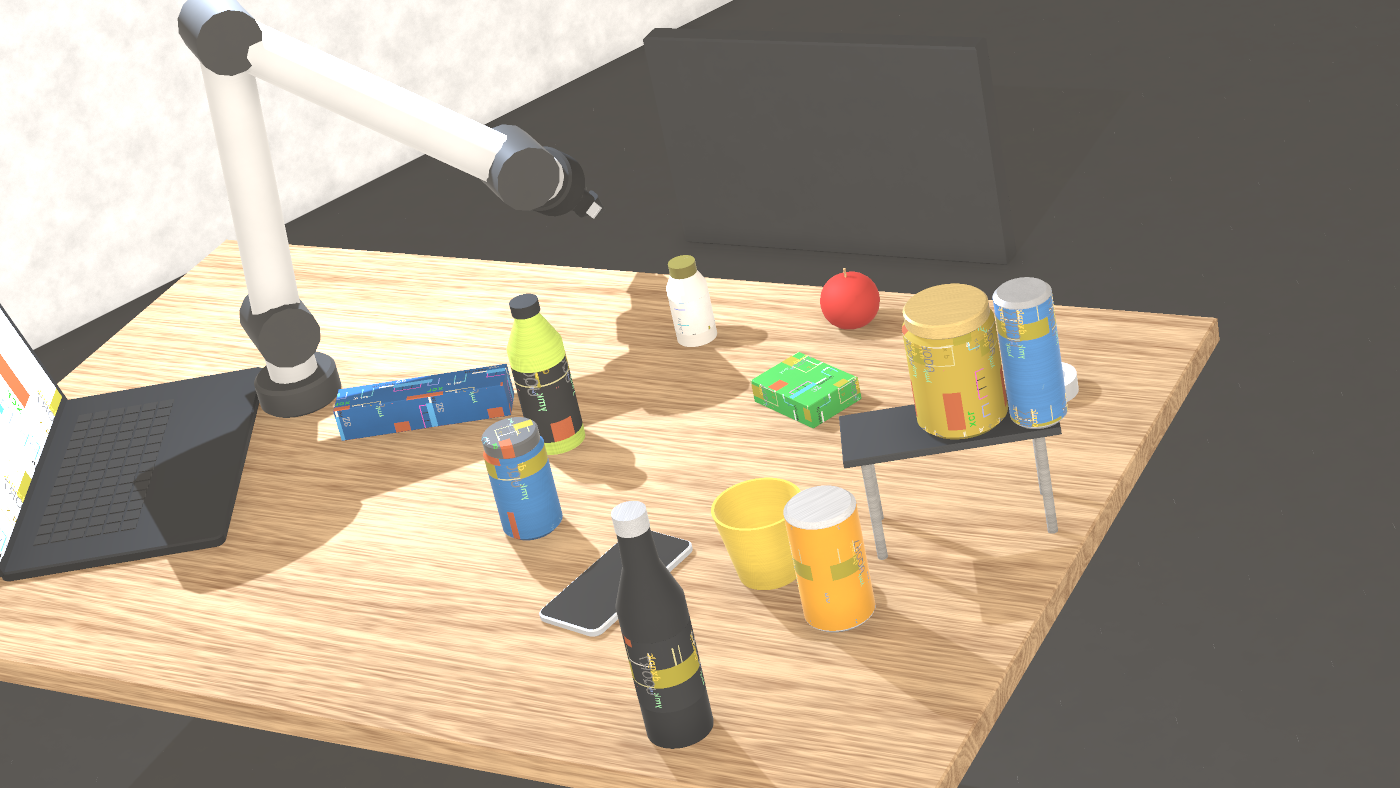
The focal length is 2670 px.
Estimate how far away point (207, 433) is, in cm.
293.0
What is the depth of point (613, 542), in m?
2.617
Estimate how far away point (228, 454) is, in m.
2.882
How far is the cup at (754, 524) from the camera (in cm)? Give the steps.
Actual size ≈ 10.5 cm
Edges: (750, 587), (757, 478)
Size in the image = √((757 − 750)² + (587 − 478)²) = 109 px
Depth = focal length × actual size ÷ size in the image = 2670 × 10.5 ÷ 109 = 257.2 cm
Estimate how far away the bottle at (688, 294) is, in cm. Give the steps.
Actual size ≈ 10.2 cm
Edges: (680, 256), (699, 345)
Size in the image = √((699 − 680)² + (345 − 256)²) = 91 px
Depth = focal length × actual size ÷ size in the image = 2670 × 10.2 ÷ 91 = 299.3 cm
